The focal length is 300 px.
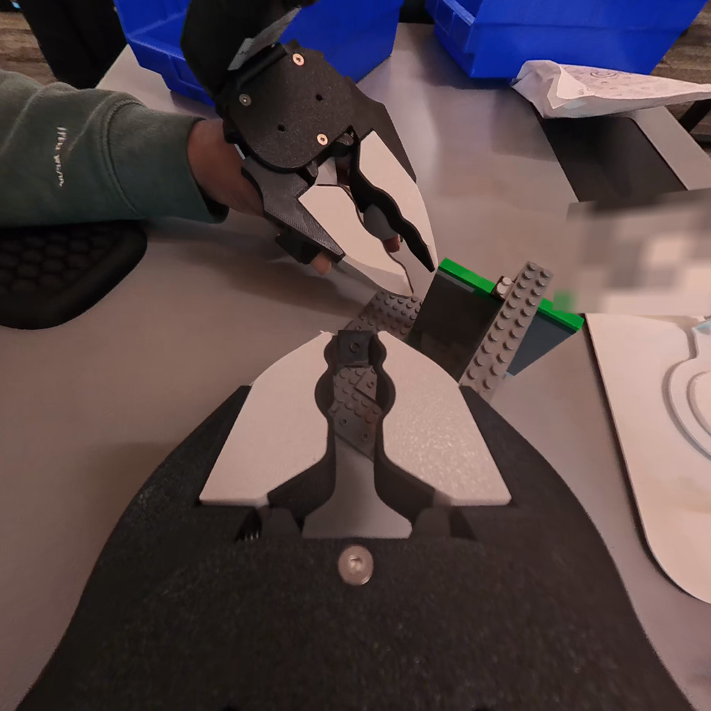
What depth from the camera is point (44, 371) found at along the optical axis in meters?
0.206

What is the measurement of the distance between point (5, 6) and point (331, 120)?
386.8cm

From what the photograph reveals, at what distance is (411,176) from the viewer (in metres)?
0.191

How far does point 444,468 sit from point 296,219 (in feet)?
0.507

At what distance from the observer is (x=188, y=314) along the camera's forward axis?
0.761ft

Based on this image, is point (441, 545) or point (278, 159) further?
point (278, 159)

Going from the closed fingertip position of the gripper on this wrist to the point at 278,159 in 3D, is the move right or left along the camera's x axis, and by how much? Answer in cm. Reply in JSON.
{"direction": "left", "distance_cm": 4.2}

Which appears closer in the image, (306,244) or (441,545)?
(441,545)

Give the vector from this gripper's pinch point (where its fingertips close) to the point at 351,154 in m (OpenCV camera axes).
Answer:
(-0.003, -0.120, 0.047)

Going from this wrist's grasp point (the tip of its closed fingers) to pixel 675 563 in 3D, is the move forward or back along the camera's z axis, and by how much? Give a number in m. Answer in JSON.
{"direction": "forward", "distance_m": 0.027}

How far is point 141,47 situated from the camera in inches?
12.68

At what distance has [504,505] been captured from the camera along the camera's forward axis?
62mm

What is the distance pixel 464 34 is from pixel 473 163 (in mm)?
184

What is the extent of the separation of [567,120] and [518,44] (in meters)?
0.111

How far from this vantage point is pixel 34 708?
0.128 feet

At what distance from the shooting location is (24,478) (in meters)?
0.177

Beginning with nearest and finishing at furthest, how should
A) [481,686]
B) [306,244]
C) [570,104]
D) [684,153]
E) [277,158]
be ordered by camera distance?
[481,686] < [277,158] < [306,244] < [570,104] < [684,153]

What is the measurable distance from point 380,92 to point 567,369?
0.422 metres

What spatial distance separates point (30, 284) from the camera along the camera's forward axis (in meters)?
0.214

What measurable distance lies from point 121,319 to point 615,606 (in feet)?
0.958

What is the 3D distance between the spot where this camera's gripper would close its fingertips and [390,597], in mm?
109

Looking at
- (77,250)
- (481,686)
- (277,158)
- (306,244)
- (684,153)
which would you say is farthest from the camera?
(684,153)

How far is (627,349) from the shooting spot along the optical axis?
0.234 meters

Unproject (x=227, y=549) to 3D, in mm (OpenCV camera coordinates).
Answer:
(-22, 33, 51)

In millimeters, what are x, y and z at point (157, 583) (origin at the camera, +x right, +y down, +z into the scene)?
(-34, 39, 51)

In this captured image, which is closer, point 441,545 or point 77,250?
point 441,545

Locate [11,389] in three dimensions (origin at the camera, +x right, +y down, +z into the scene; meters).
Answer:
(-0.230, 0.022, 0.199)
